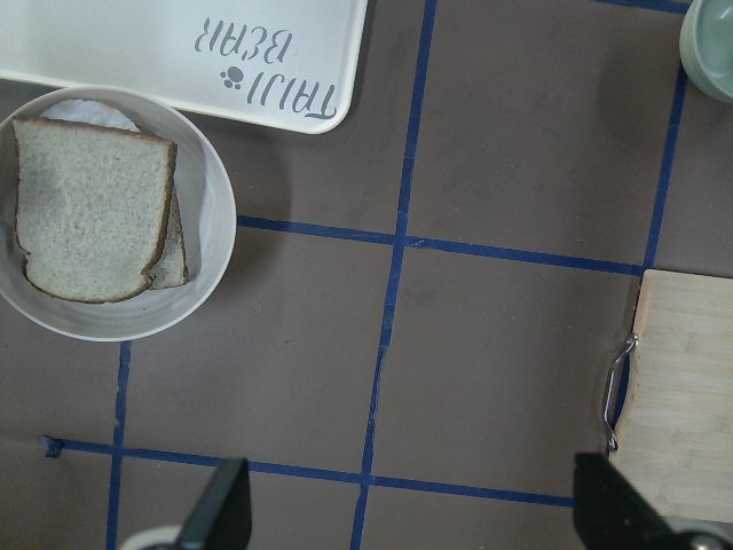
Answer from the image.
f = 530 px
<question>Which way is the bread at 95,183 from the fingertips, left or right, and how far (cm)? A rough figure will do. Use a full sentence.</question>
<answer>The TCP must translate sideways to align with the bread at 95,183, by 22 cm left.</answer>
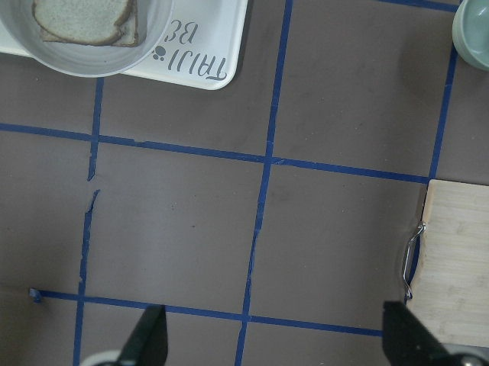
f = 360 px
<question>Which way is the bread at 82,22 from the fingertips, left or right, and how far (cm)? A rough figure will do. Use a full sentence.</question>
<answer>The TCP must translate sideways to align with the bread at 82,22, by 21 cm left.</answer>
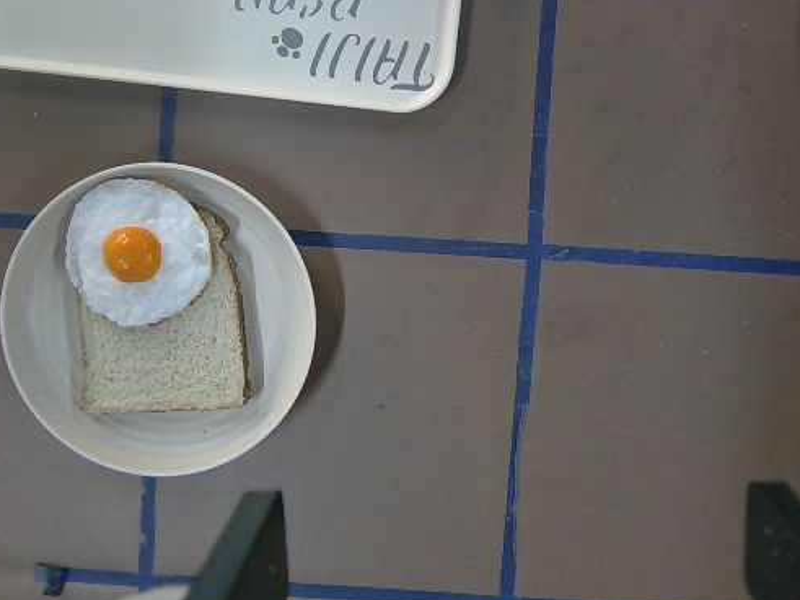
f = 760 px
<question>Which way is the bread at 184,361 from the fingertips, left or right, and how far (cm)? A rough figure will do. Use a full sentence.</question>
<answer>The TCP must translate sideways to align with the bread at 184,361, by 18 cm left.</answer>
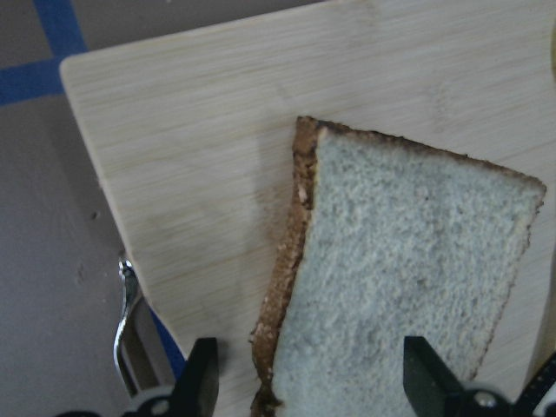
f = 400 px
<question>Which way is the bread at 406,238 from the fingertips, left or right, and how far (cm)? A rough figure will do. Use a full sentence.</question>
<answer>The TCP must translate sideways to align with the bread at 406,238, by 3 cm right.</answer>
